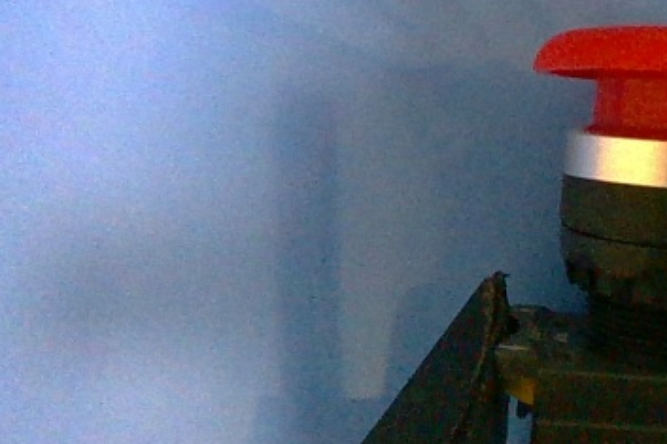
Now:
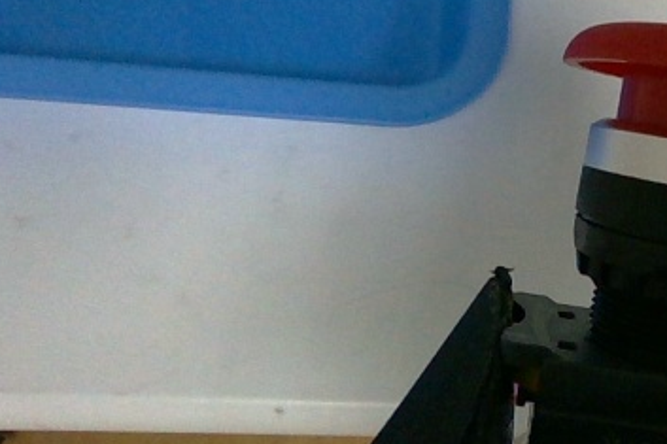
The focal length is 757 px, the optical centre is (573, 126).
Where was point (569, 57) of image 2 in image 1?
moved
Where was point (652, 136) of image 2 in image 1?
moved
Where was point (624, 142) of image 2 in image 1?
moved
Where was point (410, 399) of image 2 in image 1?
on the gripper
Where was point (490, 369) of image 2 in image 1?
on the gripper
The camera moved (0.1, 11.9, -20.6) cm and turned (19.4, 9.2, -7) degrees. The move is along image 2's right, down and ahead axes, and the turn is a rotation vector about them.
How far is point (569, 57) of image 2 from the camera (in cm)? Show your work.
In image 1: it moved, so can't triangulate
Estimated depth ≈ 8.7 cm
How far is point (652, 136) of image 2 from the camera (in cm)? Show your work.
In image 1: it moved, so can't triangulate
Estimated depth ≈ 8.2 cm
